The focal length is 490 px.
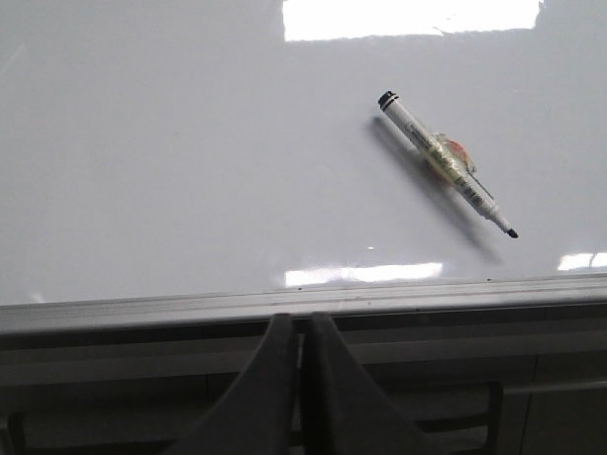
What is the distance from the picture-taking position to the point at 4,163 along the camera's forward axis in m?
0.335

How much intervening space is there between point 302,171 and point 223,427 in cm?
29.5

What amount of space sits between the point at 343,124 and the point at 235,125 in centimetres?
8.1

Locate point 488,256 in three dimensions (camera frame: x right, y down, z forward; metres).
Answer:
(0.134, 0.021, 0.358)

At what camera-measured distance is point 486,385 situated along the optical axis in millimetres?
424

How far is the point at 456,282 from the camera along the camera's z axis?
353mm

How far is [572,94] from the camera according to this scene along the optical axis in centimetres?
38.8

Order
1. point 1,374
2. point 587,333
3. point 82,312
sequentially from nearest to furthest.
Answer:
1. point 82,312
2. point 1,374
3. point 587,333

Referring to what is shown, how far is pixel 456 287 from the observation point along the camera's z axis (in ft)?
1.152

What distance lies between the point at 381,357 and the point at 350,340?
0.039m

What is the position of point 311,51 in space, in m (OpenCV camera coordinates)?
(0.006, -0.136, 0.375)

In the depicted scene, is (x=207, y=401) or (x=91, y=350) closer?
(x=91, y=350)

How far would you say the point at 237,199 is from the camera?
347 millimetres

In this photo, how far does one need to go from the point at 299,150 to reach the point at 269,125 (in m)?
0.030

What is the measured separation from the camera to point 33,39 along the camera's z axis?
14.01 inches

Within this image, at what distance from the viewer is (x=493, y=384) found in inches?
16.76

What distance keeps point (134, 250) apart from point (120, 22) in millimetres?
175

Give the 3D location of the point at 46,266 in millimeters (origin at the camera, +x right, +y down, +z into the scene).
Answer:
(-171, 26, 327)

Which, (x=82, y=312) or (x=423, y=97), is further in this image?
(x=423, y=97)

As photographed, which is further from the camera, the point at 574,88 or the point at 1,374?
the point at 574,88

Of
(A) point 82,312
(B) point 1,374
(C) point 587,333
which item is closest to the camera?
(A) point 82,312

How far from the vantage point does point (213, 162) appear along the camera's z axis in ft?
1.150

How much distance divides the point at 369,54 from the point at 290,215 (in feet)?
0.471
